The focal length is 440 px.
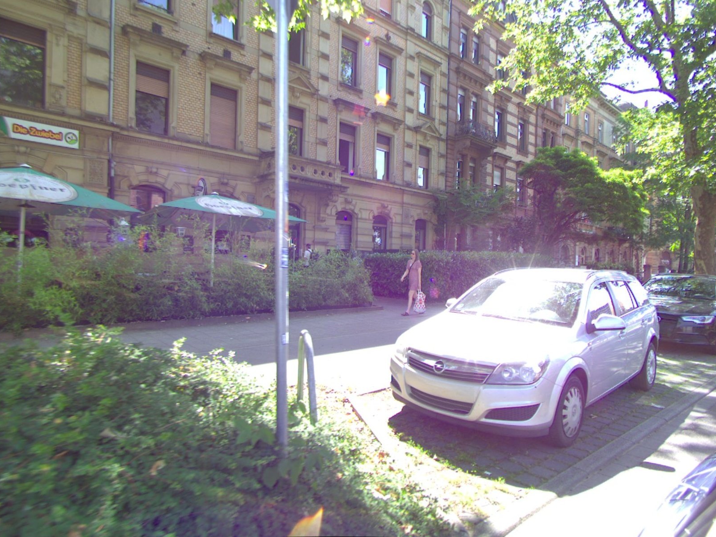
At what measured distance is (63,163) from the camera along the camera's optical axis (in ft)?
39.8

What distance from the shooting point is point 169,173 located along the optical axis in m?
14.3

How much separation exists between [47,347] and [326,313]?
20.4 ft

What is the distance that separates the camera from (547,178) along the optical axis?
20.8 metres

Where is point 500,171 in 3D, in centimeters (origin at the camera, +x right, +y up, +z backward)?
(922, 604, -2918)

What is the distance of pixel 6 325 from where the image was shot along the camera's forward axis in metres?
6.80

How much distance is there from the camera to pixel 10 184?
8.27m

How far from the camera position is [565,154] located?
71.4ft

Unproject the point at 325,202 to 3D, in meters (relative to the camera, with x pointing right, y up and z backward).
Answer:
(-1.34, 2.61, -18.23)

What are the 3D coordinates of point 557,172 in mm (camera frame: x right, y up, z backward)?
(9113, 4248, -20742)

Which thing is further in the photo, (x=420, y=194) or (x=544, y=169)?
(x=420, y=194)

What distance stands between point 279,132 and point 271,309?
27.2ft

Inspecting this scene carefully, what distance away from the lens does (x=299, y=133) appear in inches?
84.1

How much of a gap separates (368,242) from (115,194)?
431 inches

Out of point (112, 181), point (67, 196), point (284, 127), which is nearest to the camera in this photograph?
point (284, 127)

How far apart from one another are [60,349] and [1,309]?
1418mm

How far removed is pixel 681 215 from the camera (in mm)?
38819

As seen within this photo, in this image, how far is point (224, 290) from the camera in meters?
9.40

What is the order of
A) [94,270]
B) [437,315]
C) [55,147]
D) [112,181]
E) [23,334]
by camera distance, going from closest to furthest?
[437,315] → [23,334] → [94,270] → [55,147] → [112,181]

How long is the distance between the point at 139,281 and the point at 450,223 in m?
18.6

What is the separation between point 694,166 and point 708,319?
4.97 metres

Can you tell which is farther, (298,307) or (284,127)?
(298,307)

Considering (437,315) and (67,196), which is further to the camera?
(67,196)
